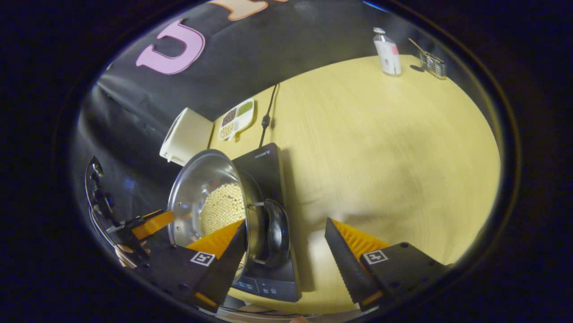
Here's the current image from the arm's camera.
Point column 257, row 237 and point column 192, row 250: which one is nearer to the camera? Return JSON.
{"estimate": "point column 192, row 250"}
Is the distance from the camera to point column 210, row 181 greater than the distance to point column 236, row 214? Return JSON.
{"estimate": true}
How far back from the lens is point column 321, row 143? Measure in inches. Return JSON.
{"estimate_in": 10.9}
